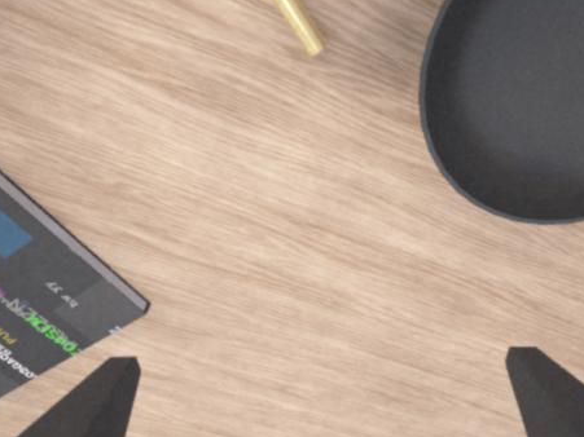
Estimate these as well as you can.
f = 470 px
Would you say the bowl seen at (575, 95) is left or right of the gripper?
Right
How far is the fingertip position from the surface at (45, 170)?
271 millimeters
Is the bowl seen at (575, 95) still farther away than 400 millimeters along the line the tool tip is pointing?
No
